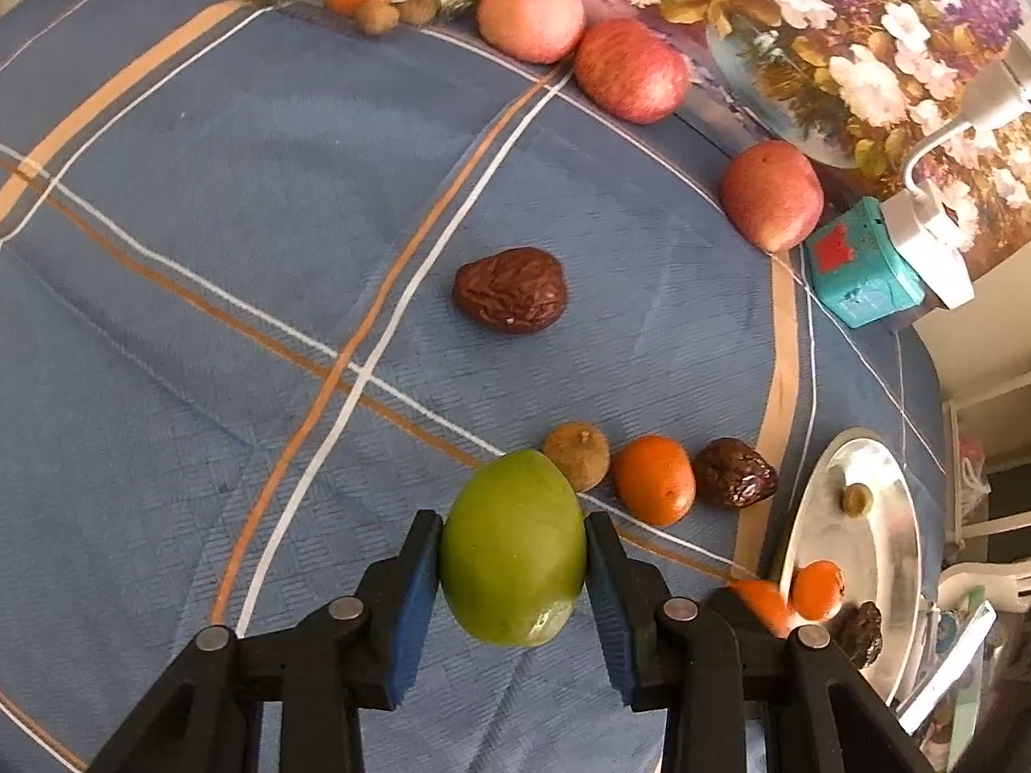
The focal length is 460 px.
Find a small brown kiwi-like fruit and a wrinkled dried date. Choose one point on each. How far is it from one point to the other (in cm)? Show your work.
Small brown kiwi-like fruit: at (579, 450), depth ≈ 16.1 cm
Wrinkled dried date: at (518, 293), depth ≈ 16.5 cm
Offset in the image plane ≈ 6.1 cm
Depth offset = 16.5 - 16.1 = 0.4 cm
Distance = √(offset in the image plane² + depth offset²) = √(6.1² + 0.4²) = 6.1 cm
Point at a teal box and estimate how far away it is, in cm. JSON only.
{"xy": [863, 280], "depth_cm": 25.9}
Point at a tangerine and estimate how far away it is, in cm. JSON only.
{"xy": [653, 474], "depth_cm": 16.3}
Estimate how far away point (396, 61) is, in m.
0.202
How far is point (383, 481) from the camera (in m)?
0.152
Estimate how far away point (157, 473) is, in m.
0.121
